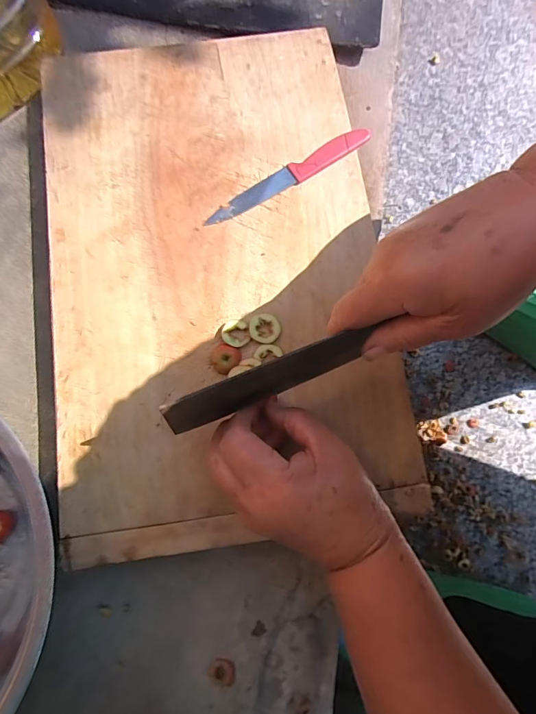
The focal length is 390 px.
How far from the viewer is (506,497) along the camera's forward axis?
0.514 m

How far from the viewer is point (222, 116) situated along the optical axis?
0.370m

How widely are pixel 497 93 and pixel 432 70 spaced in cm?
11.4

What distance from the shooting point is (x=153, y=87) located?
37.1 cm

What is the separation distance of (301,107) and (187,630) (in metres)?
0.466

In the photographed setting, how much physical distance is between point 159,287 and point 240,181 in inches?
4.84

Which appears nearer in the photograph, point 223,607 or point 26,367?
point 223,607

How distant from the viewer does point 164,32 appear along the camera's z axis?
422 millimetres

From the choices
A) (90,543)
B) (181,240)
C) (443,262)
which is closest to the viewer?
(443,262)

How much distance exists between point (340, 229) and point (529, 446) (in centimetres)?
41.0

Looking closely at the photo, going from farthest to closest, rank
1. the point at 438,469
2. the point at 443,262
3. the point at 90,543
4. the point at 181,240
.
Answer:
the point at 438,469, the point at 181,240, the point at 90,543, the point at 443,262

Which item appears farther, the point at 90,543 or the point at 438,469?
the point at 438,469

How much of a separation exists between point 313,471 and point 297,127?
1.028ft

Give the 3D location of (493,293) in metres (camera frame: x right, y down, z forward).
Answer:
(0.113, -0.032, 0.197)

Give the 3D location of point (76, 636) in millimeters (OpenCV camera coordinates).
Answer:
(-149, 218, 307)

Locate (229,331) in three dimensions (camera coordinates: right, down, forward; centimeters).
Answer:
(-3.1, -2.1, 32.4)

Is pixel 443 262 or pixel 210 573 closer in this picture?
pixel 443 262

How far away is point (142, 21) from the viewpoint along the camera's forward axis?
42.2cm

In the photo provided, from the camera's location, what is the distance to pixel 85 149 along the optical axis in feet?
1.171

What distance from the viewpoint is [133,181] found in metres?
0.353

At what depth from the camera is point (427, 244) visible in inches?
8.07

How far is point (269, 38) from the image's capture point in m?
0.389

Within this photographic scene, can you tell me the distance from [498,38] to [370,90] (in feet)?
1.546
